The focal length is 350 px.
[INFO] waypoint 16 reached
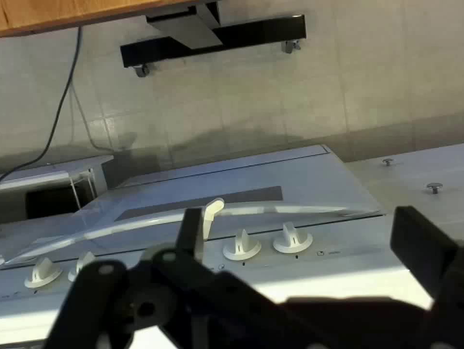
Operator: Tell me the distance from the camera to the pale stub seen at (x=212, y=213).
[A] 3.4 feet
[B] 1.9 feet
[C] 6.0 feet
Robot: B
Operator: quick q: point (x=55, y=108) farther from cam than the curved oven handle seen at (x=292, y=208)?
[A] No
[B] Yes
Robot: B
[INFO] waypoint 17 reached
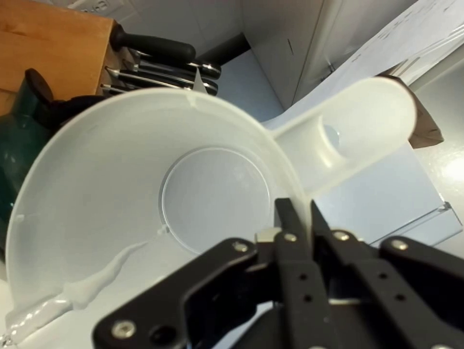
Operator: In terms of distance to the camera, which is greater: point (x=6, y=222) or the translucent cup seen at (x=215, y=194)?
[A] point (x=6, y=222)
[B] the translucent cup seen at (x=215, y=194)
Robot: A
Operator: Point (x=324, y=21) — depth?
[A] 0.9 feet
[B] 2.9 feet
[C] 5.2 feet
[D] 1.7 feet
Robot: D
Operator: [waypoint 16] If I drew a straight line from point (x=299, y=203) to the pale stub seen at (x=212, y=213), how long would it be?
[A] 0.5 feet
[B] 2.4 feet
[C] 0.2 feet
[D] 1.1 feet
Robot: A
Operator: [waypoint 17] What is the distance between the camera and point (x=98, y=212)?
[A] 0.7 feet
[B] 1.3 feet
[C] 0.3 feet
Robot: A
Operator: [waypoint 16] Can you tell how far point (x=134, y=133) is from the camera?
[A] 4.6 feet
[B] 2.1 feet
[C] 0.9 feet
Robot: A
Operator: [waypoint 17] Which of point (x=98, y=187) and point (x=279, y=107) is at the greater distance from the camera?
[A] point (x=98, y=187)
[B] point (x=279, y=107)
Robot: B
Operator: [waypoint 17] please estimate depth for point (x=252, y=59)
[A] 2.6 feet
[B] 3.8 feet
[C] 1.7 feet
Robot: B
